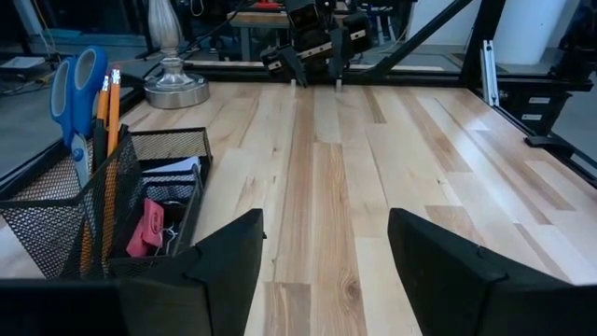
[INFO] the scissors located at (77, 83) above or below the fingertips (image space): Above.
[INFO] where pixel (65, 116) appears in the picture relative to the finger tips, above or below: Above.
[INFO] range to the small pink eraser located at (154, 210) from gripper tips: 25.1 cm.
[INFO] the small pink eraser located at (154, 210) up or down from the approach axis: Down.
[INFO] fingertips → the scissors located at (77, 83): 26.5 cm.
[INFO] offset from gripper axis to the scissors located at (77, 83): Left: 20.1 cm, then up: 3.9 cm.
